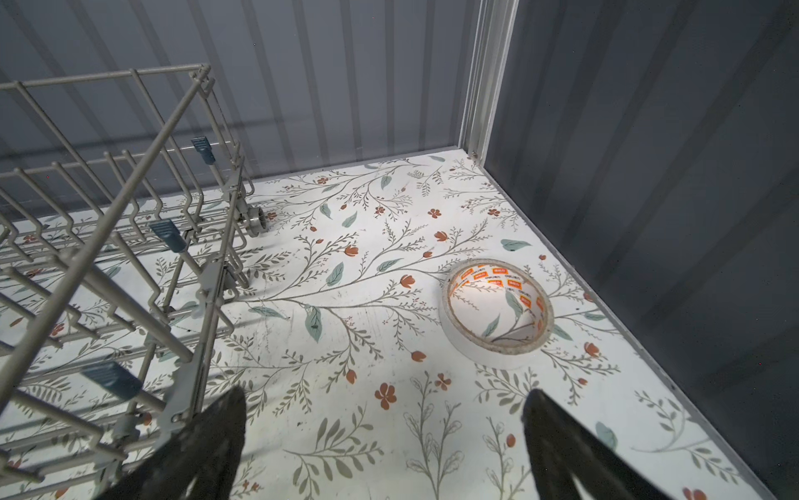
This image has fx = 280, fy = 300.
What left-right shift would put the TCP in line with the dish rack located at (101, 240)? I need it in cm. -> 10.5 centimeters left
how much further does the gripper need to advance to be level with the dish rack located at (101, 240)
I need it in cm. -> 3.4 centimeters
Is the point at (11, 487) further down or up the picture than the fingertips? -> down
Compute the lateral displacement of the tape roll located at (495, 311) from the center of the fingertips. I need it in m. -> 0.105 meters right
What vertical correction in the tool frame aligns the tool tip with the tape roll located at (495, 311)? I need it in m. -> 0.083 meters down
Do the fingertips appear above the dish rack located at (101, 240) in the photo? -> no
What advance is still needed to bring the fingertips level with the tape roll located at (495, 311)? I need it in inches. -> 5.6 inches
